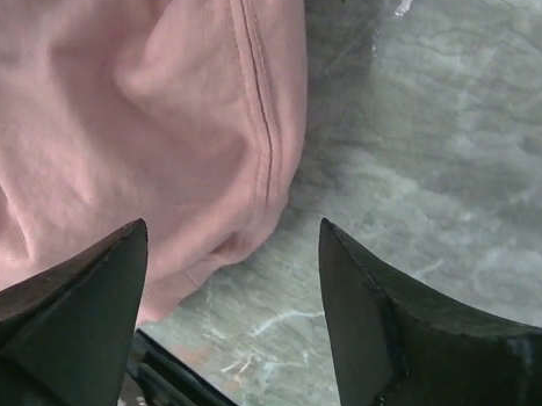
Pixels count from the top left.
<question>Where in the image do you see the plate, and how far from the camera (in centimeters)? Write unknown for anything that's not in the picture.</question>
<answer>unknown</answer>
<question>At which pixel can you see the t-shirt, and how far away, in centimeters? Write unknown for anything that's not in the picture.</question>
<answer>(99, 74), 15.0 centimeters</answer>
